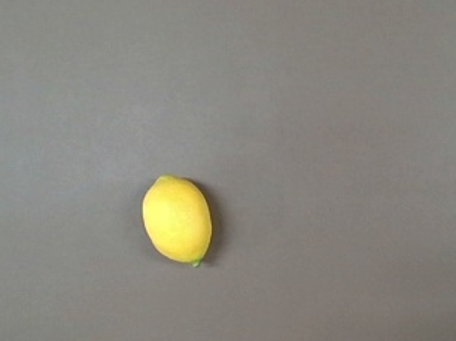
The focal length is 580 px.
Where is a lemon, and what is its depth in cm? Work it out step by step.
Pixel: (178, 219)
Opposite edges: (177, 177), (177, 261)
Span in pixels = 261 - 177 = 84 px
Physical span ≈ 8.0 cm
Distance = focal length × physical span / span in pixels = 580 × 8.0 / 84 = 55.2 cm
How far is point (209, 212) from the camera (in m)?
0.567
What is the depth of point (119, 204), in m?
0.598
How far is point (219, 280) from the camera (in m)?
0.599
